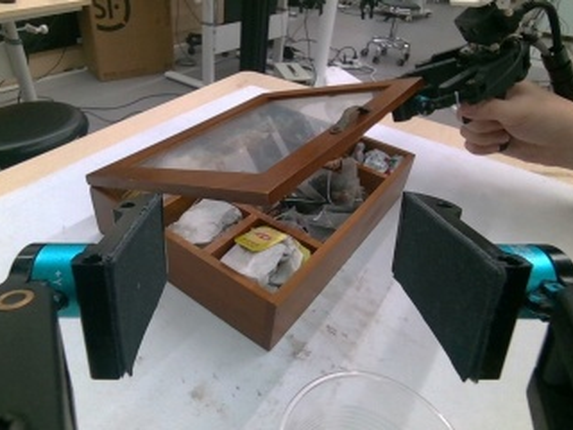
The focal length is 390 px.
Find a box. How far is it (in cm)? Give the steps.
Location: (128, 36)
Endpoints: (83, 41), (170, 34)
Size in pixels = sqrt((170 - 83)^2 + (41 - 34)^2) = 87 px
Real size: about 53.7 cm
Depth = focal length * real size / size in pixels = 390 * 53.7 / 87 = 240.7 cm
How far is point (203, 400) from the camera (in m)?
0.241
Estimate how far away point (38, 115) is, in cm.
105.6
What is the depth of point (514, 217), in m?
0.415
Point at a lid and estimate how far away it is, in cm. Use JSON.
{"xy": [246, 156], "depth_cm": 27.8}
